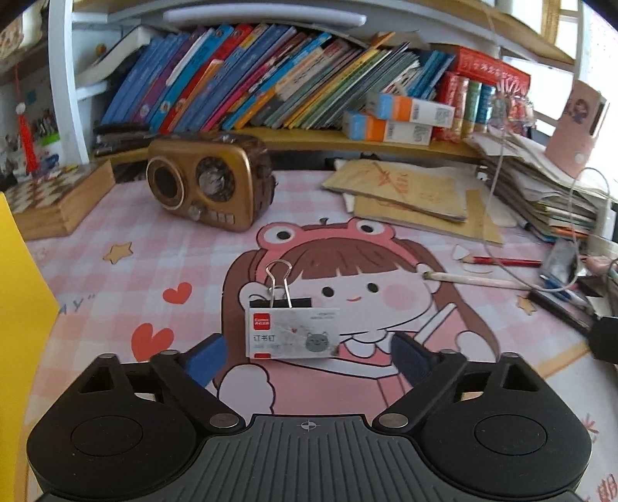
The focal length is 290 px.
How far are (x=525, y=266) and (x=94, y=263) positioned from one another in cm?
46.0

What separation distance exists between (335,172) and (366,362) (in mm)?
295

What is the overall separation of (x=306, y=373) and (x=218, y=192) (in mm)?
175

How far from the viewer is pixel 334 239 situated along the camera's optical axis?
10.76 inches

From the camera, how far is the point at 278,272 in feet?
0.773

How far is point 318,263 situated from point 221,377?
0.414 ft

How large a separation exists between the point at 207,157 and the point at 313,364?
0.627ft

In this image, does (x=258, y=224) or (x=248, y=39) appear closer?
(x=258, y=224)

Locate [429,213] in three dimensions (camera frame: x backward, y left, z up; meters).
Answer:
(-0.309, -0.138, 0.062)

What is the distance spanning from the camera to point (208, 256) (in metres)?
0.246

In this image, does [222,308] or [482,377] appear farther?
[222,308]

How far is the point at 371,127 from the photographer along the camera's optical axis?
0.405 meters

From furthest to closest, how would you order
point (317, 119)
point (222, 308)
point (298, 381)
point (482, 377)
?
point (317, 119) > point (222, 308) > point (298, 381) > point (482, 377)

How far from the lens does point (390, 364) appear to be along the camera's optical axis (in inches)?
6.86

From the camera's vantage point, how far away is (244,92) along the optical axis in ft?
1.285

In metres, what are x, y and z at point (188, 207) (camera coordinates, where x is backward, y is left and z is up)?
(-0.270, 0.123, 0.060)

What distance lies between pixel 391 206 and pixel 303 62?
28.1 centimetres

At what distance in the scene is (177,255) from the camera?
246mm

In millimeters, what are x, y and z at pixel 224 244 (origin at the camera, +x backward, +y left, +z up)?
(-260, 80, 21)

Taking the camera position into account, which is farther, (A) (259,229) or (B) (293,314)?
(A) (259,229)

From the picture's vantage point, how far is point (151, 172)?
0.851 ft

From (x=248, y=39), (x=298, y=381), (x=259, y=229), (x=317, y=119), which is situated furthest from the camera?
(x=317, y=119)

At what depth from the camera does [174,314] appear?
19.4 centimetres
